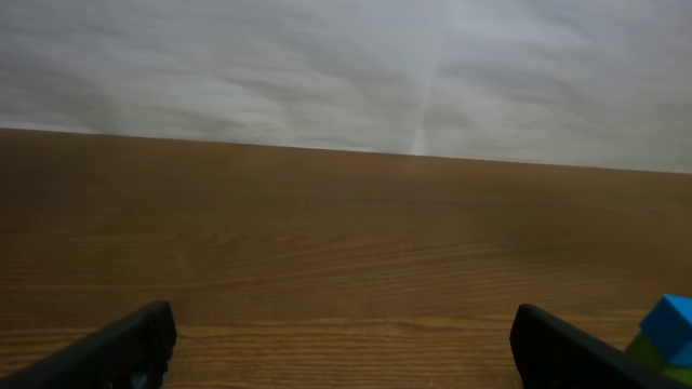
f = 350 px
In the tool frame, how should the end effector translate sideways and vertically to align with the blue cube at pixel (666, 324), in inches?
7.5 in right; 3.4 in down
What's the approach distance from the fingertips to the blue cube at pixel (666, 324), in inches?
3.3 in
